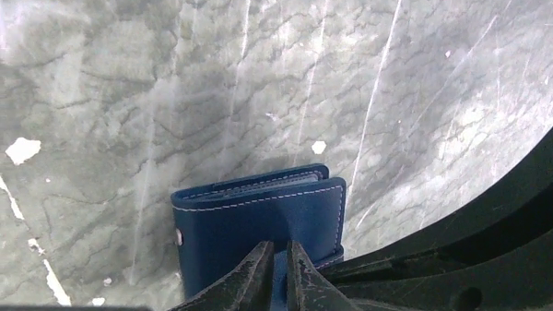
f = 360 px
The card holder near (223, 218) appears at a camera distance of 0.133 m.
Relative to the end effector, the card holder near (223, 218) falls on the left.
